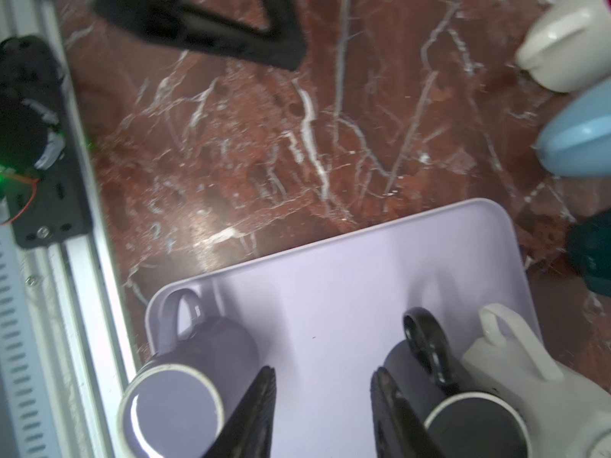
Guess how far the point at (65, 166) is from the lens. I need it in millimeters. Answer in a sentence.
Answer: From the lens, the point at (65, 166) is about 277 mm away.
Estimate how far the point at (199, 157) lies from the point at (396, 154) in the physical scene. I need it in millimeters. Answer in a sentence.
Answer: Going straight from the point at (396, 154) to the point at (199, 157) covers 212 mm.
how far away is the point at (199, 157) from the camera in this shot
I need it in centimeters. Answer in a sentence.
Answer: Relative to the camera, the point at (199, 157) sits at a depth of 28.4 cm.
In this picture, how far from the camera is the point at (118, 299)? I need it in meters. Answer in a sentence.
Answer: The distance between the lens and the point at (118, 299) is 0.281 m.
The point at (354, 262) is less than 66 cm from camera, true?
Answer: yes
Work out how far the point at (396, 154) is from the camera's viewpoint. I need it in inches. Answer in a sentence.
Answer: The camera sees the point at (396, 154) at a depth of 10.8 in.
